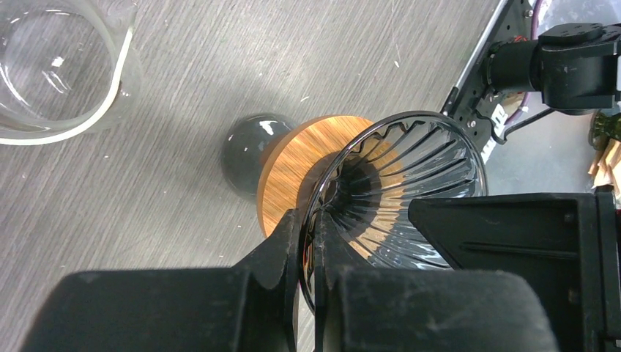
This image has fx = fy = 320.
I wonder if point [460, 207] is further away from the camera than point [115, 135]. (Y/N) N
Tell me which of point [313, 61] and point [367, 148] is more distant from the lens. point [313, 61]
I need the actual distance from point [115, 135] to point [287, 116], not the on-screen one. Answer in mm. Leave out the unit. 151
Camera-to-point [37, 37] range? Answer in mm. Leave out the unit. 217
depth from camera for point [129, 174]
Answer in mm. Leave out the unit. 262
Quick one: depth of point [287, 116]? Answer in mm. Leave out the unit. 316
